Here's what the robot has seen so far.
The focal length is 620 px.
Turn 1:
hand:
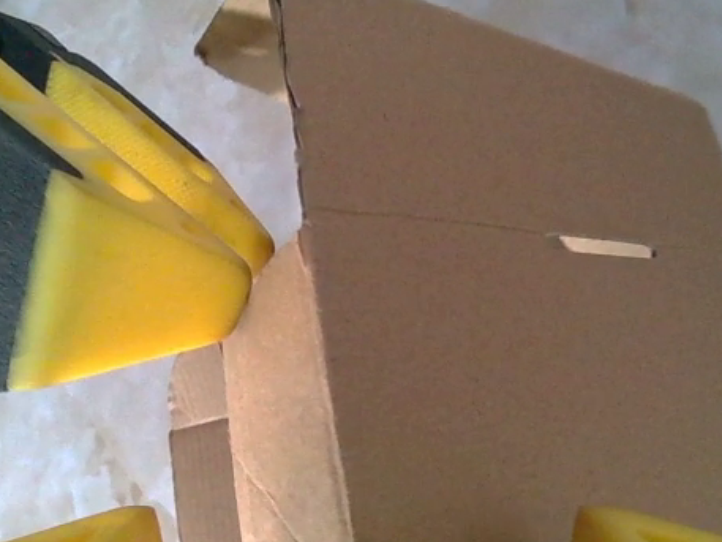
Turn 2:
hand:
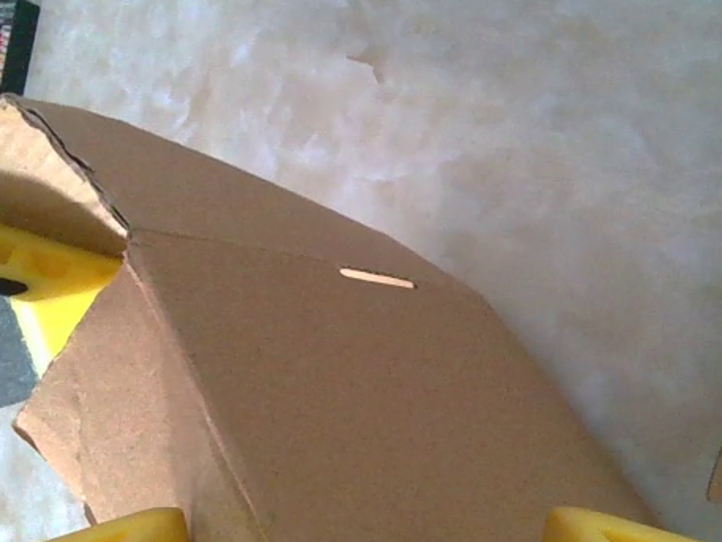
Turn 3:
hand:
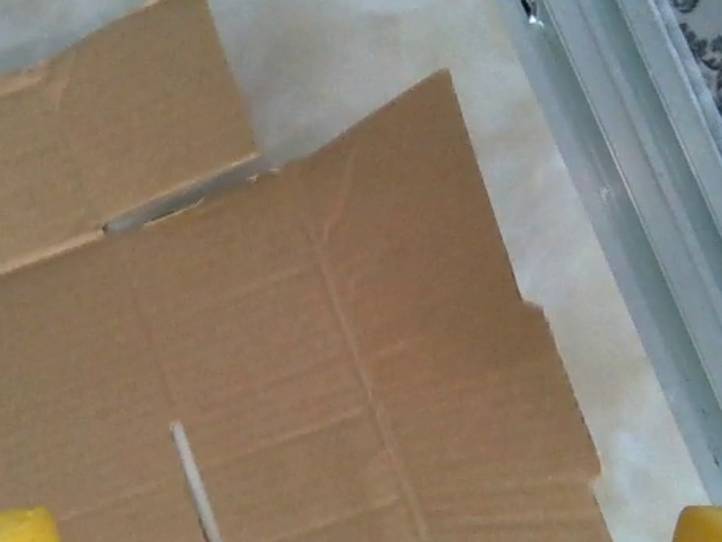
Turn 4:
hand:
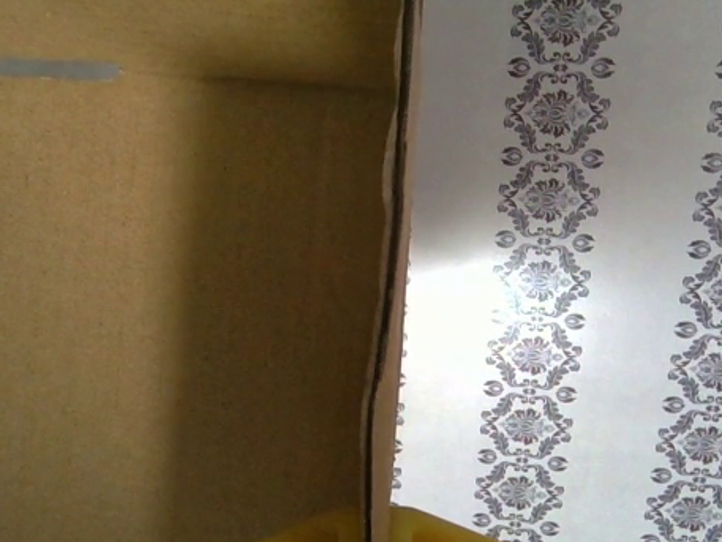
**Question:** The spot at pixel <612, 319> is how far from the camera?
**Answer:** ~46 centimeters

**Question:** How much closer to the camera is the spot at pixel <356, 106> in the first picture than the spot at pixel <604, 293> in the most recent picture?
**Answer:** 34 centimeters

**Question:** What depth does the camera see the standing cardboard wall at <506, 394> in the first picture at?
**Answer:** ~11 centimeters

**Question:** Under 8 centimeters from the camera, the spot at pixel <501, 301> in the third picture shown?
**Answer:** no

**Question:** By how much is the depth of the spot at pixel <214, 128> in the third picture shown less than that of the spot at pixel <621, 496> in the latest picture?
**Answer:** 31 centimeters

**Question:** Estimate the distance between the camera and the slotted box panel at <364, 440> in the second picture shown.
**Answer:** ~10 centimeters

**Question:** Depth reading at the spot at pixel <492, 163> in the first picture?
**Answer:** ~13 centimeters

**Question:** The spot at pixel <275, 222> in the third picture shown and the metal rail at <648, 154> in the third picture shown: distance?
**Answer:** ~12 centimeters

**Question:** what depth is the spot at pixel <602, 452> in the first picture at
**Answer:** ~11 centimeters

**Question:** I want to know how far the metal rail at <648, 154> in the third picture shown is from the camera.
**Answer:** ~20 centimeters

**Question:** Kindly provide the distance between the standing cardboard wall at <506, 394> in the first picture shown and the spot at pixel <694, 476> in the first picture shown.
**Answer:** ~5 centimeters

